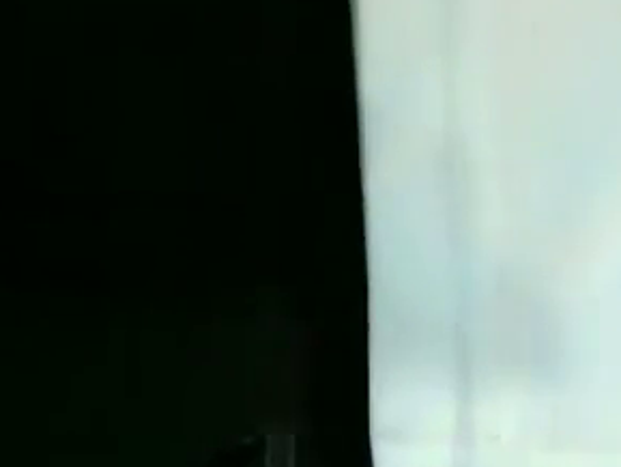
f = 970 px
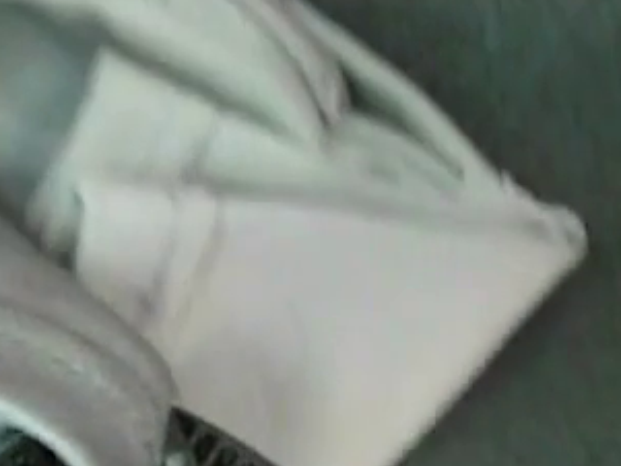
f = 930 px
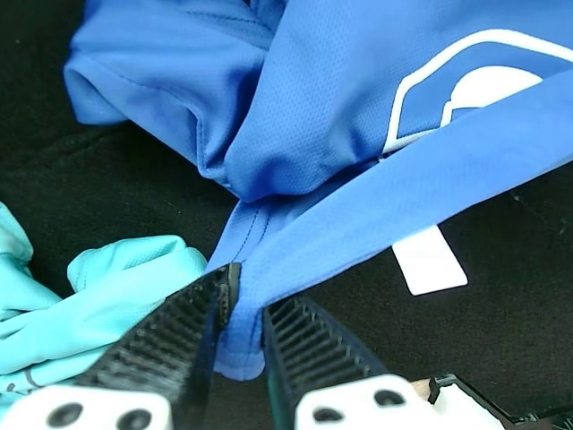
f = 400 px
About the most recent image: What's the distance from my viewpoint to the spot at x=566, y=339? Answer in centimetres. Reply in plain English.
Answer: Roughly 22 cm.
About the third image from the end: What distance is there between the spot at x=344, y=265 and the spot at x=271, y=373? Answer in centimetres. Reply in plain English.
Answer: Looks like 2 cm.
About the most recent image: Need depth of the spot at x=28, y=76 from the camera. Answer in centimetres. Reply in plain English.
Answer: Its depth is about 22 cm.
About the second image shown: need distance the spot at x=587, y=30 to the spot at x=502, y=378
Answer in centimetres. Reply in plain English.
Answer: Close to 7 cm.
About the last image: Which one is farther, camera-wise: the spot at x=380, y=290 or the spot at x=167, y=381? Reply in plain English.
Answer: That's the spot at x=380, y=290.
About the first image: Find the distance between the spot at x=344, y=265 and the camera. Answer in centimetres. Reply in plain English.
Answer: 16 cm or so.
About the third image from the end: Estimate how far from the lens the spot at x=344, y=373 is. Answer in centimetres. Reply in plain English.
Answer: Roughly 16 cm.
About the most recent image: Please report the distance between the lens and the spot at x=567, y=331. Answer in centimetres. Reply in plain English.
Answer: Depth: 22 cm.
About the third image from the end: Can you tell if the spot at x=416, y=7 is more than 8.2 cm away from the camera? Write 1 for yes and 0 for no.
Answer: 1
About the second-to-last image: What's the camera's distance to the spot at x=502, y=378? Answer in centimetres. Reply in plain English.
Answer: The spot at x=502, y=378 sits about 19 cm away.
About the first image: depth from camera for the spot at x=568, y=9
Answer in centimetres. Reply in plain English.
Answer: Looks like 16 cm.
